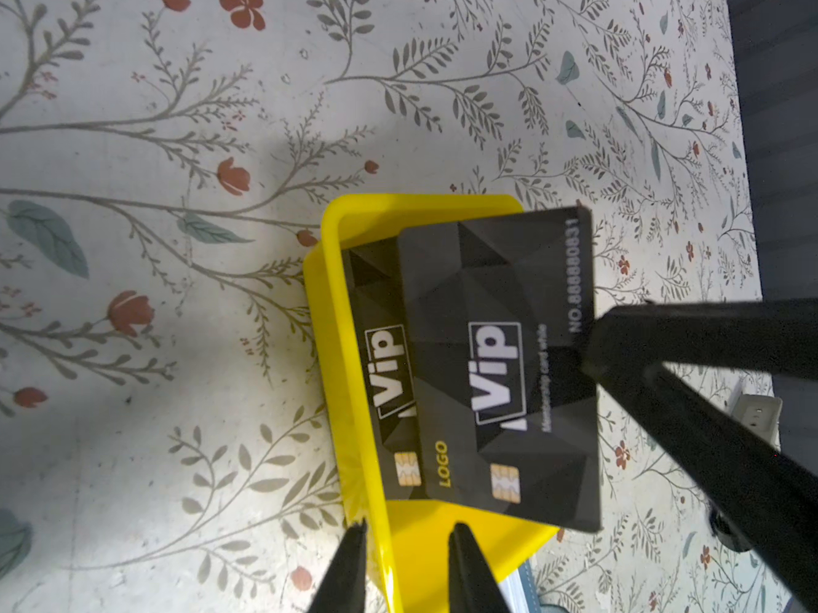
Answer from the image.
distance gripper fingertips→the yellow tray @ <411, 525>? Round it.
roughly 7 cm
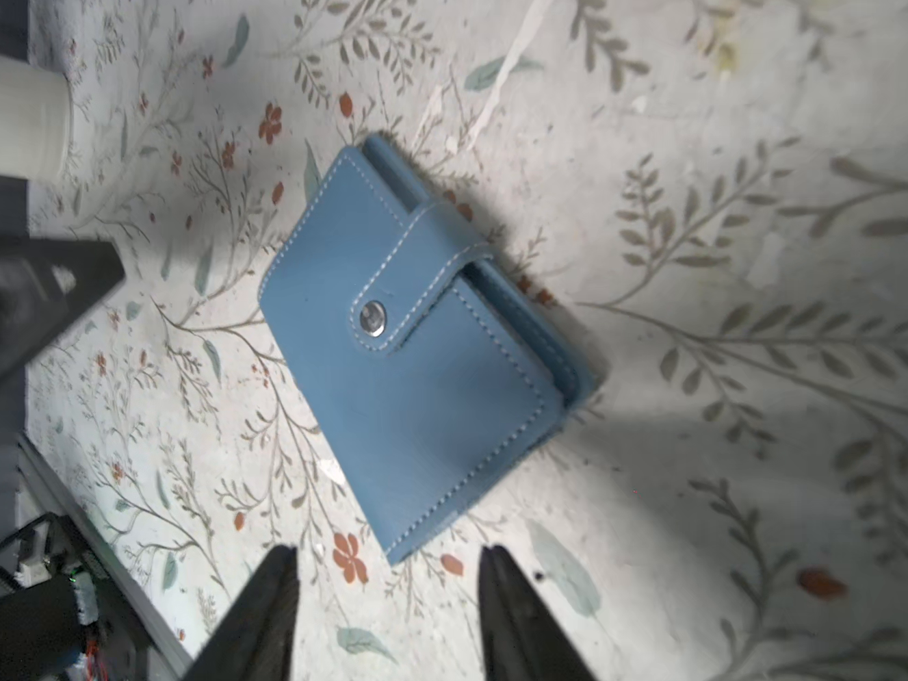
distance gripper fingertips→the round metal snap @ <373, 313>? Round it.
roughly 6 cm
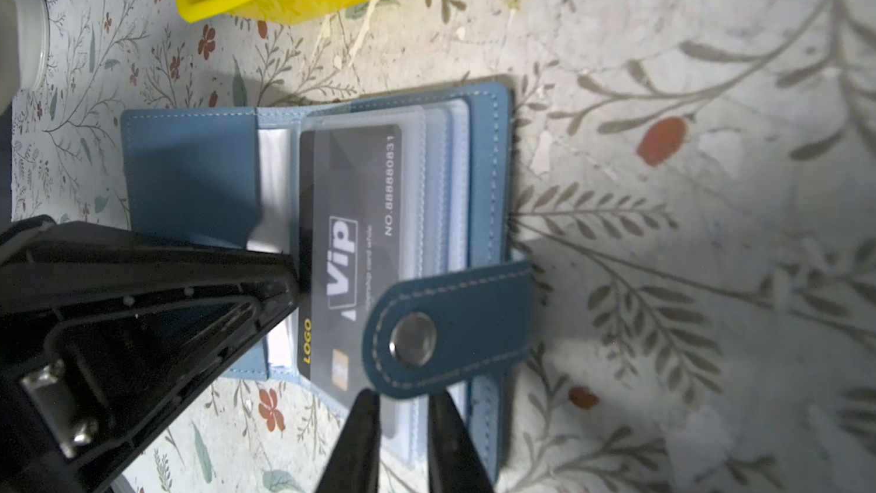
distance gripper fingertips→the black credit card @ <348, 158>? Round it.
roughly 7 cm
